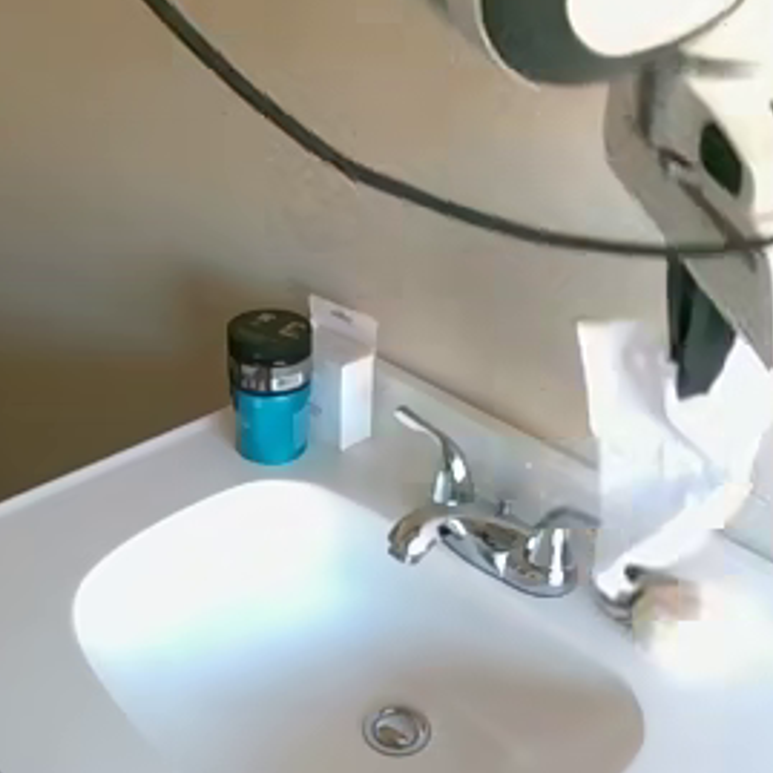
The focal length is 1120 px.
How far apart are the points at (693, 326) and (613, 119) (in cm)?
12.0
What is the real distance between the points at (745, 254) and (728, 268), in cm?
1.9
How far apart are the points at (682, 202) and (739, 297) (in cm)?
6.4
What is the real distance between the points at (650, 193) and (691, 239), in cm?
4.7
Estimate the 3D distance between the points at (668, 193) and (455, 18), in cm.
17.3
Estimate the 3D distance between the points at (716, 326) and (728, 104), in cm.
14.6
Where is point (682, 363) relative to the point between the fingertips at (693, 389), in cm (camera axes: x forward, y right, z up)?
-2.0, -1.2, 1.2
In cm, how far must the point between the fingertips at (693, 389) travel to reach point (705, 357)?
3.7
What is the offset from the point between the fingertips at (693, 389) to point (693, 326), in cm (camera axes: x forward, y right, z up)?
-4.8, -1.5, 2.9
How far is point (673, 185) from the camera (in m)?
0.540
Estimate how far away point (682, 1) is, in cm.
39.3
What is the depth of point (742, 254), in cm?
48.8
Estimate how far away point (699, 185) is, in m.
0.518
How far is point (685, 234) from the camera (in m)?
0.541
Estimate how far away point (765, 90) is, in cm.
44.8
